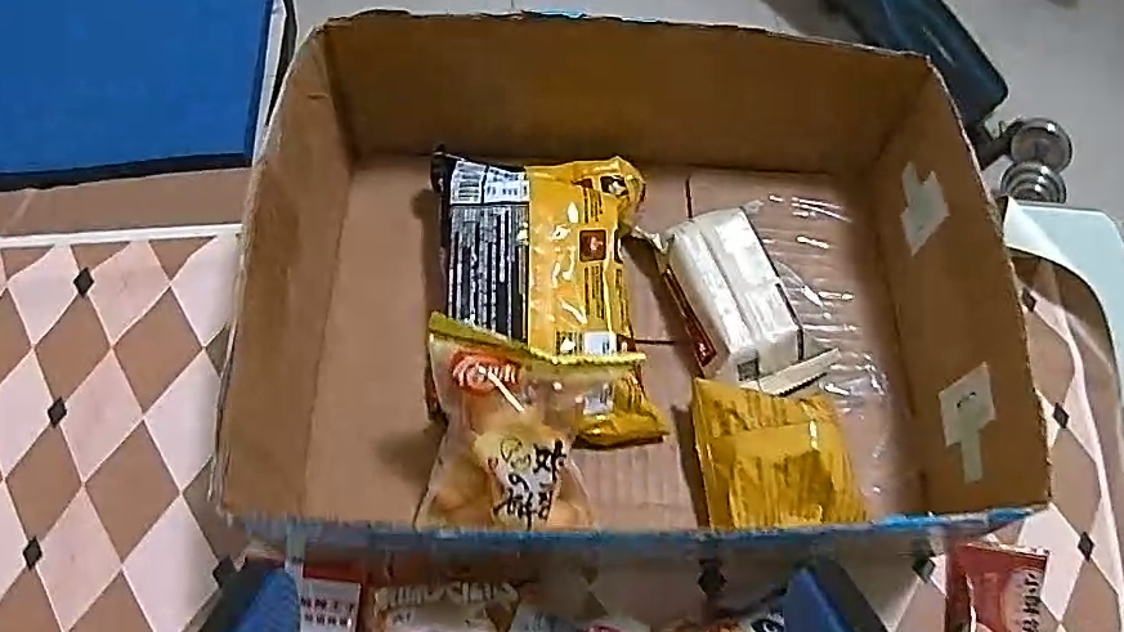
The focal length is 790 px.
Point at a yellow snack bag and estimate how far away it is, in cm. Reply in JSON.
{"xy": [771, 460], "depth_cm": 34.8}
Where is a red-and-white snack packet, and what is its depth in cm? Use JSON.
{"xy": [993, 582], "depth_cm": 35.7}
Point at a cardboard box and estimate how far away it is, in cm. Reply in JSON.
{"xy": [327, 443], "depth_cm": 38.3}
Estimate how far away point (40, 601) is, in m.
0.341
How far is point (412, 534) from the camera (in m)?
0.280
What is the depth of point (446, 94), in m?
0.412
